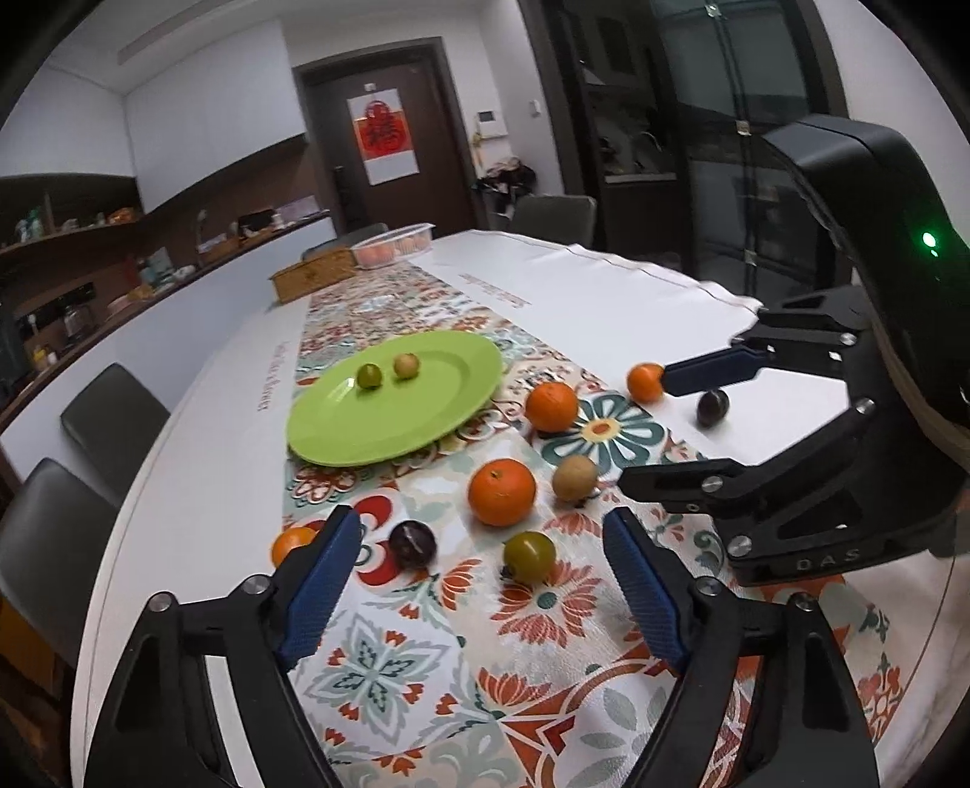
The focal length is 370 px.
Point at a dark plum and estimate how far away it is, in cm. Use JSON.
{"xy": [412, 545], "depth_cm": 19.4}
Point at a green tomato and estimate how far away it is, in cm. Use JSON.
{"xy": [530, 554], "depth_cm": 17.2}
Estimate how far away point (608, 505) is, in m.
0.210
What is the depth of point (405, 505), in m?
0.245
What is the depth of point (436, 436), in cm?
26.7
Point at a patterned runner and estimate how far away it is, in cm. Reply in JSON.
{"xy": [424, 660], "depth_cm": 15.5}
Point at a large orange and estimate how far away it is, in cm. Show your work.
Position in the image: (502, 490)
Edge pixels: (467, 493), (536, 493)
Size in pixels = 536 - 467 = 69 px
True size ≈ 3.9 cm
Distance = focal length × true size / size in pixels = 370 × 3.9 / 69 = 20.9 cm
